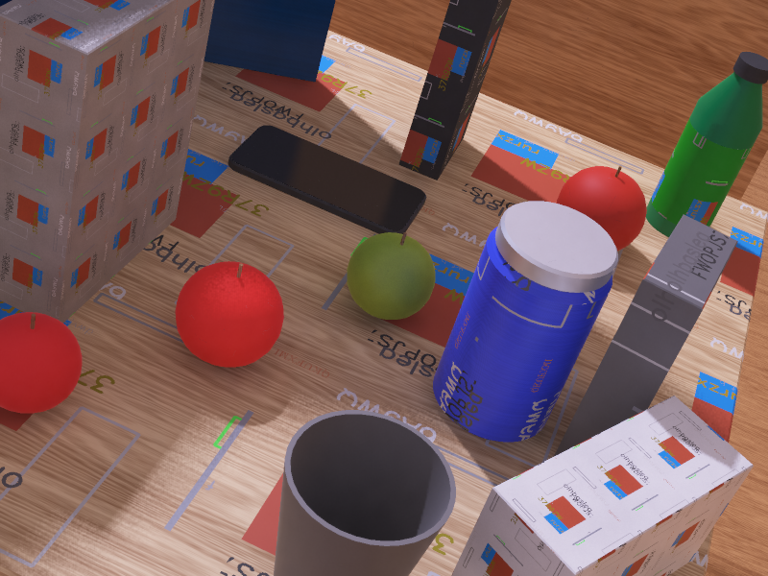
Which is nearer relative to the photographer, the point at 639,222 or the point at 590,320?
the point at 590,320

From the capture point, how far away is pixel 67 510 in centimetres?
66.6

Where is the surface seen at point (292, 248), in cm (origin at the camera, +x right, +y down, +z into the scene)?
(-7.1, -3.1, 90.5)

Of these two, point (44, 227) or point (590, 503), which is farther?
point (44, 227)

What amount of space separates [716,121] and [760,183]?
1.982 m

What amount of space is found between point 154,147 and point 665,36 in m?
0.812

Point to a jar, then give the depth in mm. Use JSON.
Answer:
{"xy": [524, 320], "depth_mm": 726}

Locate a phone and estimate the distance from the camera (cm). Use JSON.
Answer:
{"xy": [327, 180], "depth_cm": 97.4}

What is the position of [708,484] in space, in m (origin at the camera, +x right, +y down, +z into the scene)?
(0.187, 0.113, 0.678)

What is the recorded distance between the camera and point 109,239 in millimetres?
792

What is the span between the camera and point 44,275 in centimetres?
75.2

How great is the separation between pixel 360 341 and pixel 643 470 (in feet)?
0.807

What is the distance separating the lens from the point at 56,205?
717 mm

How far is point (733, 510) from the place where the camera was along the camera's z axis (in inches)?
76.77

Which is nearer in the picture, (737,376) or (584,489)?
(584,489)

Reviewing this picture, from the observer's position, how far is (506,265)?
72.4 cm

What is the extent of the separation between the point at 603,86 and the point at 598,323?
0.612 metres

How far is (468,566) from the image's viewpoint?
0.666m

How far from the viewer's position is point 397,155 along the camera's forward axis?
3.441ft
